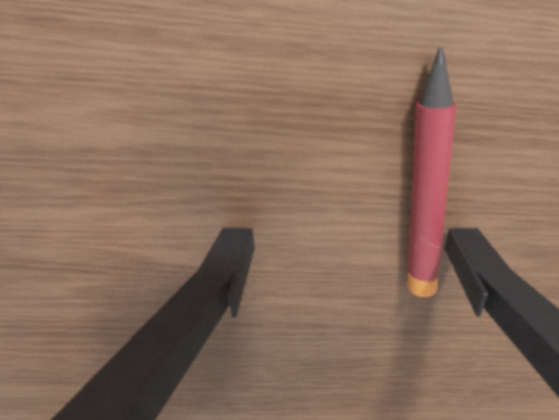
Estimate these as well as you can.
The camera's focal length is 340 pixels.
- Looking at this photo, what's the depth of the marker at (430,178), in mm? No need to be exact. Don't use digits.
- One hundred millimetres
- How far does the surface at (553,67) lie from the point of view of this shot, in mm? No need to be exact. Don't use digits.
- Eighty-eight millimetres
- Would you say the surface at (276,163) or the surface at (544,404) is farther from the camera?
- The surface at (544,404)
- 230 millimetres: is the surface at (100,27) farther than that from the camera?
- No
